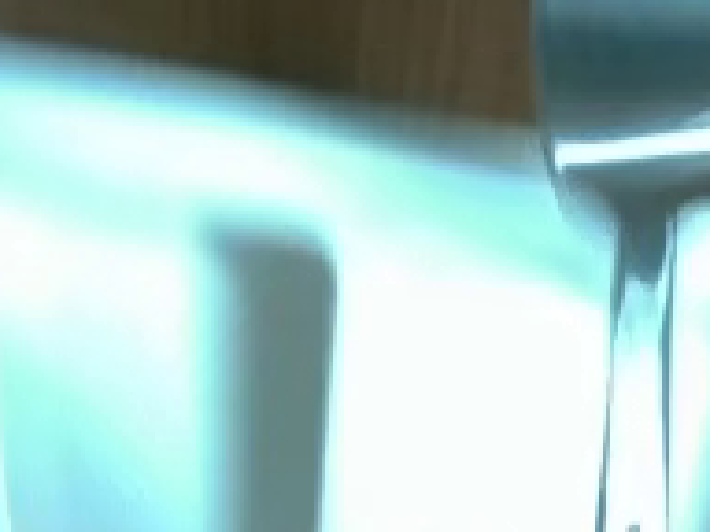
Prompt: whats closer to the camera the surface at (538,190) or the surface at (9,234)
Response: The surface at (538,190) is closest.

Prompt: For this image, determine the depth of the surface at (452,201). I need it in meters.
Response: Its depth is about 0.186 m.

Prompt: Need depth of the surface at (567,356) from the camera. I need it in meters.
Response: Roughly 0.237 m from the viewpoint.

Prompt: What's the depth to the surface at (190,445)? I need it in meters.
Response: Estimated at 0.270 m.

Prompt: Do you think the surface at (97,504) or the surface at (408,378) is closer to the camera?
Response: Should be the surface at (408,378).

